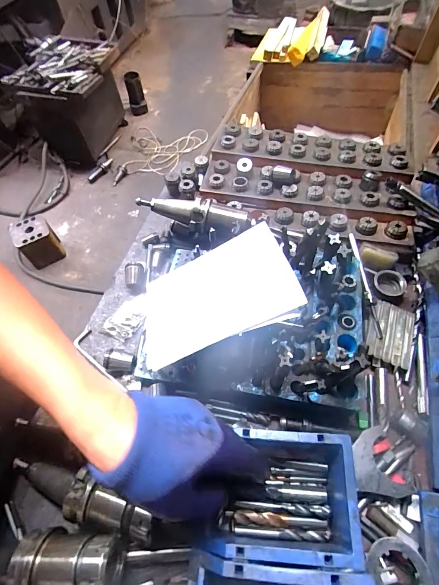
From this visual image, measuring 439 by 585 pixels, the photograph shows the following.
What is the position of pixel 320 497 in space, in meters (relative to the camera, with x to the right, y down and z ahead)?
(0.105, 0.214, 0.328)

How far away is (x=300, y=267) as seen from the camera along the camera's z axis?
47.6 centimetres

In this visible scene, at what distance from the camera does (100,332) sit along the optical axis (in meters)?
0.495

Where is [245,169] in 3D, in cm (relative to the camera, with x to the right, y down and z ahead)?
(4.8, -22.7, 58.1)

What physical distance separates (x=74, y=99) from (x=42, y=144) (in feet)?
1.209

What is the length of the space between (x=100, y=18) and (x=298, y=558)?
2887 mm

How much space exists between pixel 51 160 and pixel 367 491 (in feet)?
7.033

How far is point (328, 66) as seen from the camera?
119.0 centimetres

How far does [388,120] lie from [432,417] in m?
1.205

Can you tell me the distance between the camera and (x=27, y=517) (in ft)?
1.221

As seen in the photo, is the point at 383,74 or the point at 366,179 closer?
the point at 366,179

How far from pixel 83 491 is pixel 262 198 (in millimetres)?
500

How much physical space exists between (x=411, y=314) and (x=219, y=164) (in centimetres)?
42.0

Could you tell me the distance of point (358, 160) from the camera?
0.577 metres

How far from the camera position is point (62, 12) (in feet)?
6.242

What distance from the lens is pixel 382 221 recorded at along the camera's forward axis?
519mm

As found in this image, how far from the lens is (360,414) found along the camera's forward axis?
408mm

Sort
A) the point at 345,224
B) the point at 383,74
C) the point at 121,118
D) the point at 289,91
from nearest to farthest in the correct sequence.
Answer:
the point at 345,224, the point at 383,74, the point at 289,91, the point at 121,118

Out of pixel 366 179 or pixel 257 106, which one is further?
pixel 257 106

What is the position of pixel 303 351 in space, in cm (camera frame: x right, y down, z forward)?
(11.2, 7.9, 41.9)

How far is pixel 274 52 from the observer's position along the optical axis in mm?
1235

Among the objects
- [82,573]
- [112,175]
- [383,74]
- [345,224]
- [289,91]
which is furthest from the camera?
[112,175]
